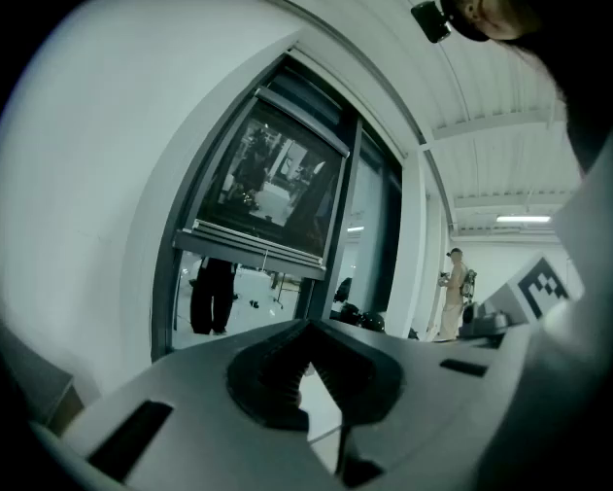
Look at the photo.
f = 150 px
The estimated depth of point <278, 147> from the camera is 67.9cm.
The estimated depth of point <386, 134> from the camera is 120.1cm.
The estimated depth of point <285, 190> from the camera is 71.1cm.
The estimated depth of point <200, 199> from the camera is 48.3cm.
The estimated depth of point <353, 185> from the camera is 91.2cm.
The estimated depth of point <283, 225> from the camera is 71.1cm.
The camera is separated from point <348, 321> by 117.7cm.
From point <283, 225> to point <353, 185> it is 55.9cm.
